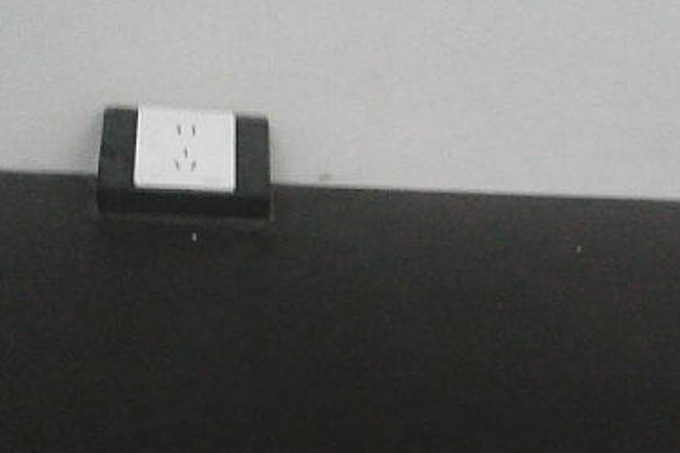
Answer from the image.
Does the wall socket at 186,148 stretch wider than 12 centimetres? Yes or no? -> no
